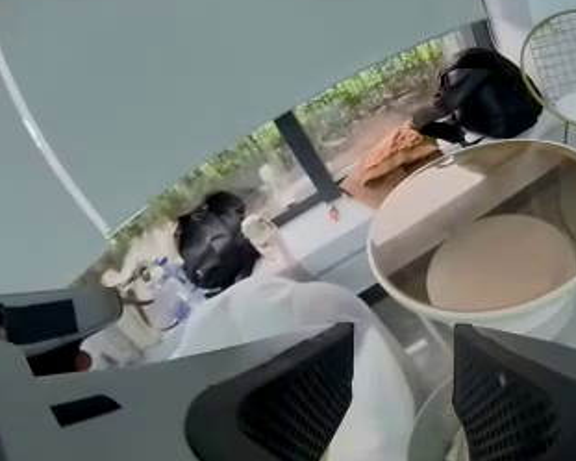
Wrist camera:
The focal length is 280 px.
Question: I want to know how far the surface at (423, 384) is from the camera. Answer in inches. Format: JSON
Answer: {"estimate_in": 21.0}

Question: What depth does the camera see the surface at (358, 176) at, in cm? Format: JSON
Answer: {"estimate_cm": 100.1}

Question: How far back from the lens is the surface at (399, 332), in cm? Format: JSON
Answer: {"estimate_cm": 93.8}

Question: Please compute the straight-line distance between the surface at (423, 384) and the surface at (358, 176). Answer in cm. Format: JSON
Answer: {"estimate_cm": 72.1}

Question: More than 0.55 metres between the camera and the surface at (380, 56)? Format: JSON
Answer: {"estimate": true}

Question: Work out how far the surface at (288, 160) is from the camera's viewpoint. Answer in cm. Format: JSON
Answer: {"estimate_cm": 129.5}

